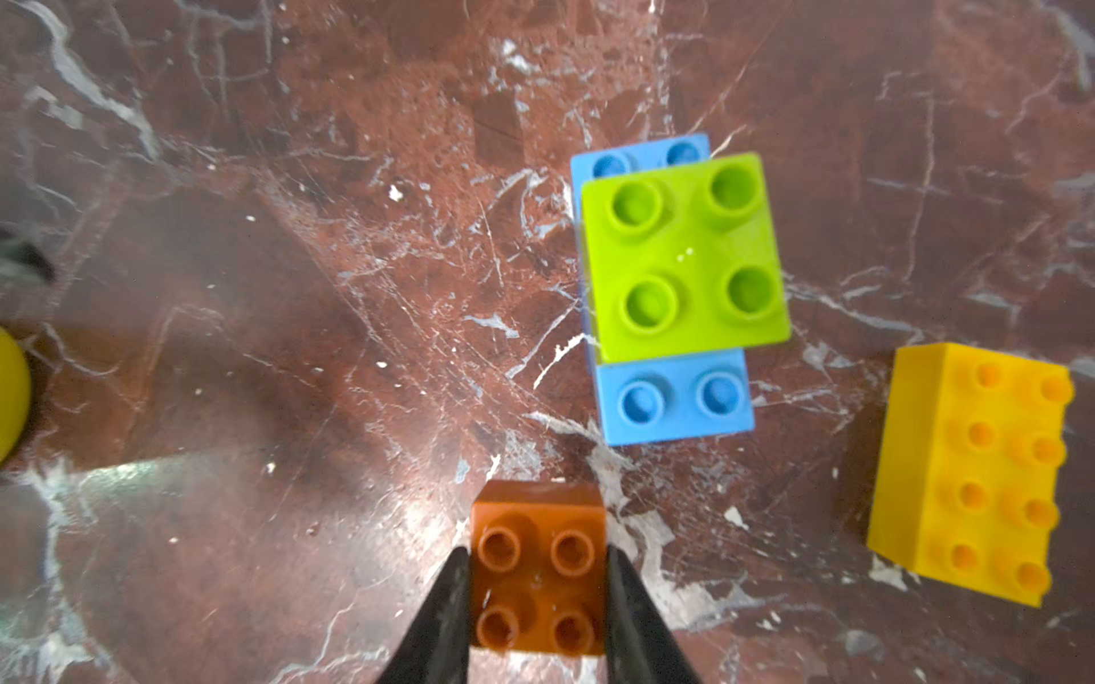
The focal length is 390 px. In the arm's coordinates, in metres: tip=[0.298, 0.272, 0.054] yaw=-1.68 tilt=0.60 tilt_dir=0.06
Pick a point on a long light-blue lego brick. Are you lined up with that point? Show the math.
Long light-blue lego brick: at (674, 397)
Going straight down, the gripper lands at: (538, 563)
Error right in the image: about 0.030 m
Error up in the image: about 0.038 m
Image right, in the arm's axes = (cos(yaw), sin(yaw)) = (cos(-1.68), sin(-1.68)) = (-0.109, -0.994)
Image up, in the arm's axes = (-sin(yaw), cos(yaw)) = (0.994, -0.109)
Move = error right * image right + error up * image up = 0.030 * (-0.109, -0.994) + 0.038 * (0.994, -0.109) = (0.035, -0.034) m
Target = tip + move = (0.298, 0.272) + (0.035, -0.034) = (0.333, 0.238) m
Length of the move = sqrt(0.035^2 + (-0.034)^2) = 0.049 m
Lined up (within 0.02 m)? 0.049 >= 0.02, so no
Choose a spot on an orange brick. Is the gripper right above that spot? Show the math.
Orange brick: at (538, 523)
Going straight down, the gripper lands at: (538, 563)
Error right in the image: about 0.001 m
Error up in the image: about 0.011 m
Image right, in the arm's axes = (cos(yaw), sin(yaw)) = (cos(-1.68), sin(-1.68)) = (-0.109, -0.994)
Image up, in the arm's axes = (-sin(yaw), cos(yaw)) = (0.994, -0.109)
Move = error right * image right + error up * image up = 0.001 * (-0.109, -0.994) + 0.011 * (0.994, -0.109) = (0.011, -0.002) m
Target = tip + move = (0.298, 0.272) + (0.011, -0.002) = (0.309, 0.270) m
Length of the move = sqrt(0.011^2 + (-0.002)^2) = 0.011 m
Lined up (within 0.02 m)? 0.011 < 0.02, so yes
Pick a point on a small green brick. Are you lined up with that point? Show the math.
Small green brick: at (686, 281)
Going straight down, the gripper lands at: (538, 563)
Error right in the image: about 0.028 m
Error up in the image: about 0.056 m
Image right, in the arm's axes = (cos(yaw), sin(yaw)) = (cos(-1.68), sin(-1.68)) = (-0.109, -0.994)
Image up, in the arm's axes = (-sin(yaw), cos(yaw)) = (0.994, -0.109)
Move = error right * image right + error up * image up = 0.028 * (-0.109, -0.994) + 0.056 * (0.994, -0.109) = (0.053, -0.034) m
Target = tip + move = (0.298, 0.272) + (0.053, -0.034) = (0.351, 0.238) m
Length of the move = sqrt(0.053^2 + (-0.034)^2) = 0.063 m
Lined up (within 0.02 m)? 0.063 >= 0.02, so no
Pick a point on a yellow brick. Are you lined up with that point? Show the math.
Yellow brick: at (964, 511)
Going straight down, the gripper lands at: (538, 563)
Error right in the image: about 0.117 m
Error up in the image: about 0.010 m
Image right, in the arm's axes = (cos(yaw), sin(yaw)) = (cos(-1.68), sin(-1.68)) = (-0.109, -0.994)
Image up, in the arm's axes = (-sin(yaw), cos(yaw)) = (0.994, -0.109)
Move = error right * image right + error up * image up = 0.117 * (-0.109, -0.994) + 0.010 * (0.994, -0.109) = (-0.003, -0.117) m
Target = tip + move = (0.298, 0.272) + (-0.003, -0.117) = (0.295, 0.155) m
Length of the move = sqrt((-0.003)^2 + (-0.117)^2) = 0.117 m
Lined up (within 0.02 m)? 0.117 >= 0.02, so no
